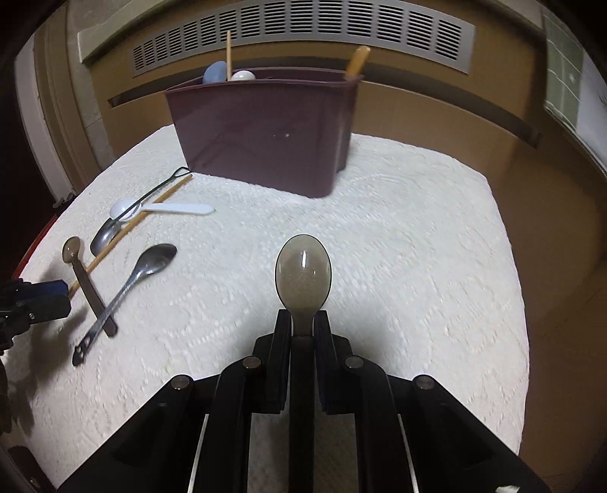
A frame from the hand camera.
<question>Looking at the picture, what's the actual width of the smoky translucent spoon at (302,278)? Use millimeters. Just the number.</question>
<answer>31</answer>
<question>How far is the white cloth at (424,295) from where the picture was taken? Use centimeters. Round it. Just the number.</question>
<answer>14</answer>
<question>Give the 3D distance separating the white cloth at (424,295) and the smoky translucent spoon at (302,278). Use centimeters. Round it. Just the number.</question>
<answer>9</answer>
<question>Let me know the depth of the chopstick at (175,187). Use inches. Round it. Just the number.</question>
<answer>9</answer>
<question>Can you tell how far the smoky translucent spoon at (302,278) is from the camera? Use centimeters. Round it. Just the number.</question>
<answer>13</answer>
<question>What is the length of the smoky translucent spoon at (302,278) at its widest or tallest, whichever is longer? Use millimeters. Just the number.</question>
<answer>60</answer>
